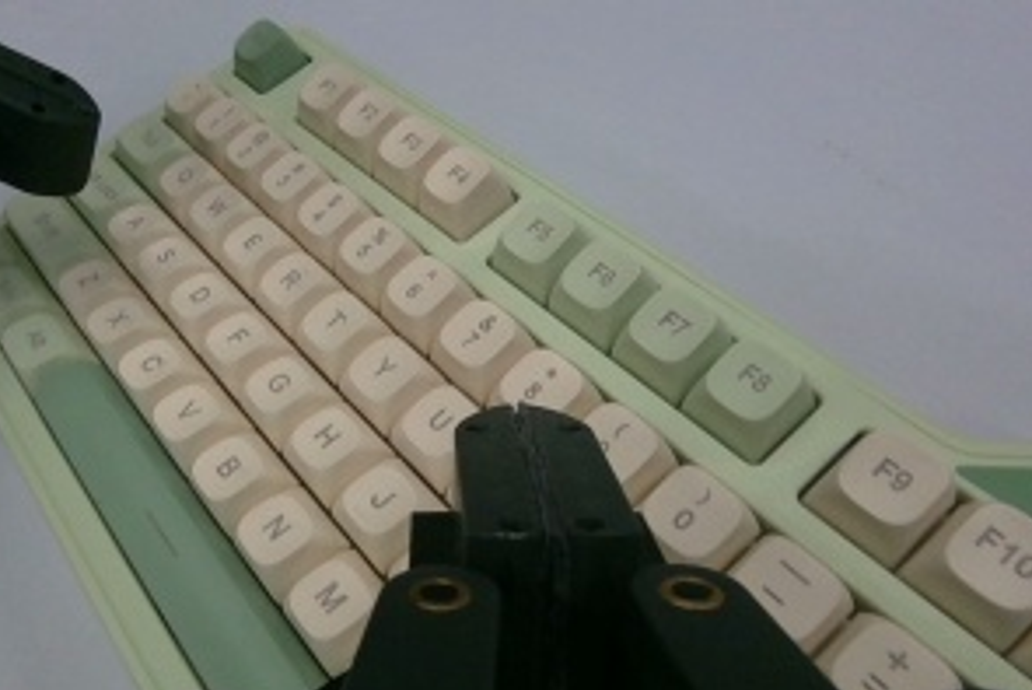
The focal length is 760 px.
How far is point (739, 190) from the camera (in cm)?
21.9
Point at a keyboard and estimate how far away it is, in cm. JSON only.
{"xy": [309, 281], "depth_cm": 18.1}
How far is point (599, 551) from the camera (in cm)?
7.5
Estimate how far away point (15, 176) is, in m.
0.17
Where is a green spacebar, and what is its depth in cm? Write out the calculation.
Position in the image: (253, 663)
Endpoints: (130, 562), (205, 510)
Apparent span = sqrt((205 - 130)^2 + (562 - 510)^2) = 91 px
Actual span ≈ 1.7 cm
Depth = focal length * actual span / apparent span = 760 * 1.7 / 91 = 14.2 cm
